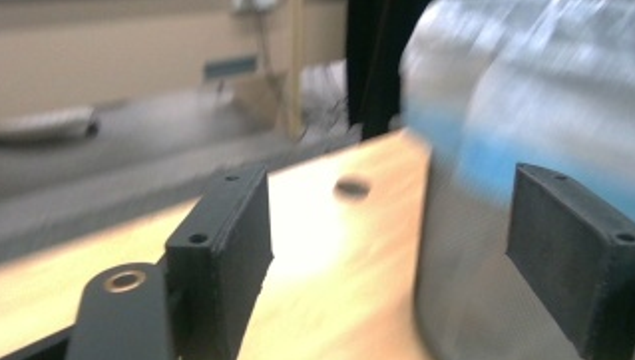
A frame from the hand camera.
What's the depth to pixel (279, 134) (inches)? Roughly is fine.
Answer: approx. 77 in
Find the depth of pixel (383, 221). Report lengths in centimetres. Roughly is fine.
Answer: approx. 53 cm
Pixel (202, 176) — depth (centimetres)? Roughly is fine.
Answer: approx. 166 cm
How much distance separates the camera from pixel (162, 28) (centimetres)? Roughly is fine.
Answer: approx. 141 cm
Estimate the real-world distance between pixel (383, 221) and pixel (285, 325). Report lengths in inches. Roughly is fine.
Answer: approx. 7 in
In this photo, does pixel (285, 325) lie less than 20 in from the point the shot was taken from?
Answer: yes
